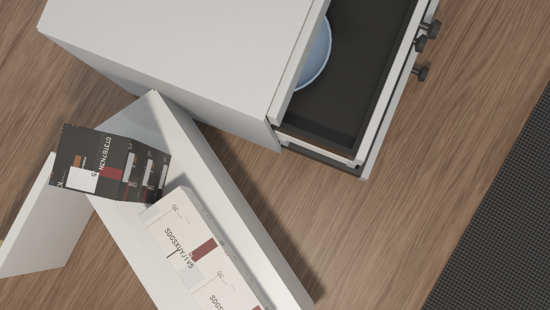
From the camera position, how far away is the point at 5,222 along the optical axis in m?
1.220

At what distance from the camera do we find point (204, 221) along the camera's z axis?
0.864 m

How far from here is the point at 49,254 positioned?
1103mm

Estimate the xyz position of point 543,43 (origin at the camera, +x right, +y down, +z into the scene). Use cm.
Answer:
(46.4, -19.3, 119.0)

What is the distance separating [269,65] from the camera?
31.45 inches

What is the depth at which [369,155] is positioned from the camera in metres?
1.113

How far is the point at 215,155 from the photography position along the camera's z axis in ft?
3.887

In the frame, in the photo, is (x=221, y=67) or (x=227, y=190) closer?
(x=221, y=67)

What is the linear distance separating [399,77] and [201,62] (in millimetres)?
441

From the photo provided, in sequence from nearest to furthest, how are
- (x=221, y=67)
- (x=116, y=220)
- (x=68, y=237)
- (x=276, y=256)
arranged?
1. (x=221, y=67)
2. (x=116, y=220)
3. (x=276, y=256)
4. (x=68, y=237)

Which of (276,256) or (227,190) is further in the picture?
(276,256)

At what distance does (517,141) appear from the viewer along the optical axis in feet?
6.232

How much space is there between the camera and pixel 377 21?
0.957 metres

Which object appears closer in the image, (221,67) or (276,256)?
(221,67)

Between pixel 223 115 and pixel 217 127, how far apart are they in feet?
0.865

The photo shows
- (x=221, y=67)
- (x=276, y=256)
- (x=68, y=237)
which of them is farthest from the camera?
(x=68, y=237)

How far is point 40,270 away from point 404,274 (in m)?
0.599

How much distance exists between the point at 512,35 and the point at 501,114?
13.9 cm

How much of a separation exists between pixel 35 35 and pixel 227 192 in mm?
527

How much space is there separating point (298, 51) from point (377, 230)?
472 mm

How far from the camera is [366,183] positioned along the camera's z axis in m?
1.187

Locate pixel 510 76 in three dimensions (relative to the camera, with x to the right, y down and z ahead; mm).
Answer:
(406, -135, 1189)

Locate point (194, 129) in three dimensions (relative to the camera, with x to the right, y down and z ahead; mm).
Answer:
(-132, -42, 1131)
